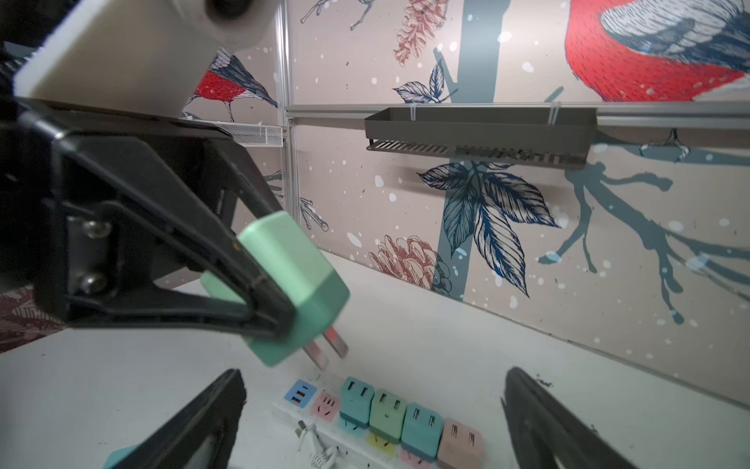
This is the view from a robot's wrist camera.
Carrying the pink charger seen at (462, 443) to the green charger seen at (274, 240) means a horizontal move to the left in the frame.
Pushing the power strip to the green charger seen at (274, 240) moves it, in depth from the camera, closer
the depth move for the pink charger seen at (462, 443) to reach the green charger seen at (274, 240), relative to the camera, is closer
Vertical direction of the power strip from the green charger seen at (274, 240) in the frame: down
